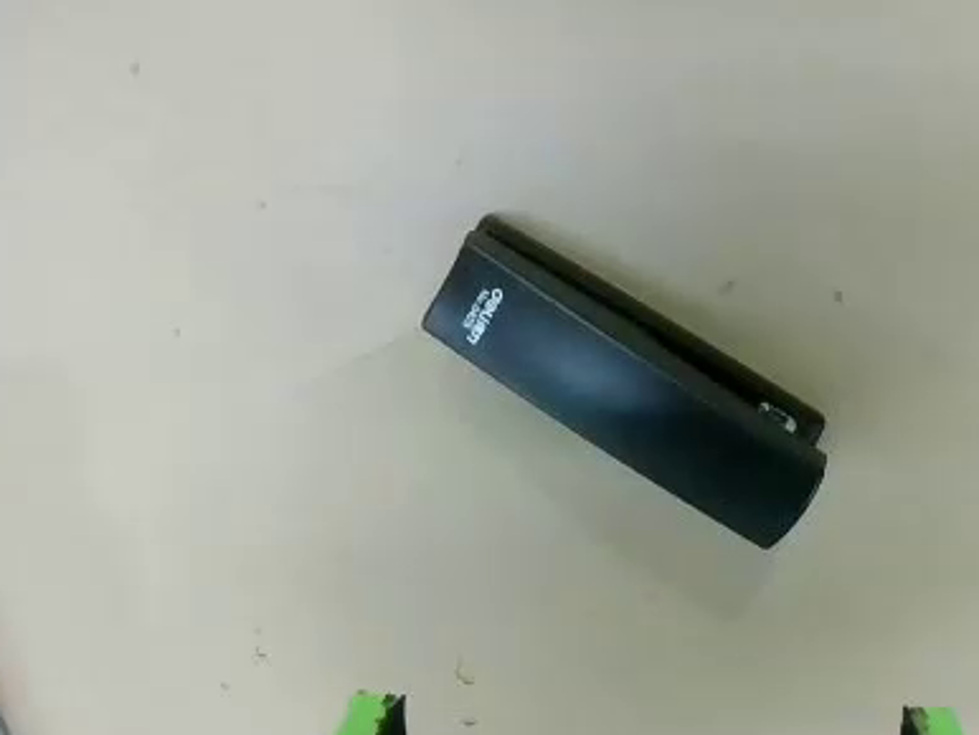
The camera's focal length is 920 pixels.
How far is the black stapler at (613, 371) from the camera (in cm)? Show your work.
Actual span ~ 11.0 cm
Endpoints: (449, 271), (813, 493)
Span in pixels = sqrt((813 - 449)**2 + (493 - 271)**2) = 426 px
Depth = focal length * actual span / span in pixels = 920 * 11.0 / 426 = 23.8 cm
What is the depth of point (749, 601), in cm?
30.4
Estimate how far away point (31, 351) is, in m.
0.282
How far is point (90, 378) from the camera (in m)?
0.285
